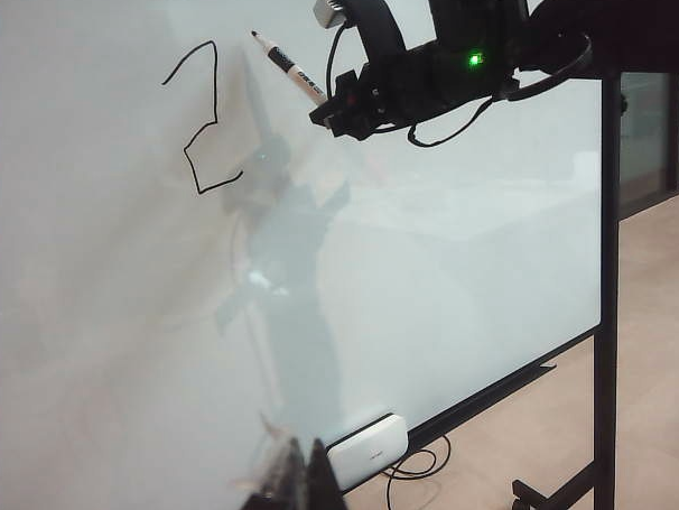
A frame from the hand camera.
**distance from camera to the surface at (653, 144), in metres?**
Around 3.584 m.

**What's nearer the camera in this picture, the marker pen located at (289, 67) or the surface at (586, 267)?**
The marker pen located at (289, 67), it seems.

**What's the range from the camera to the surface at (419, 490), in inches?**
The depth is 62.0 in.

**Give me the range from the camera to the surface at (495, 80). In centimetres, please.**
Close to 38.9 cm.

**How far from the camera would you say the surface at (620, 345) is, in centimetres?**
Approximately 217.8 cm.

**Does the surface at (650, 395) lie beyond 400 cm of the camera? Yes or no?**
No

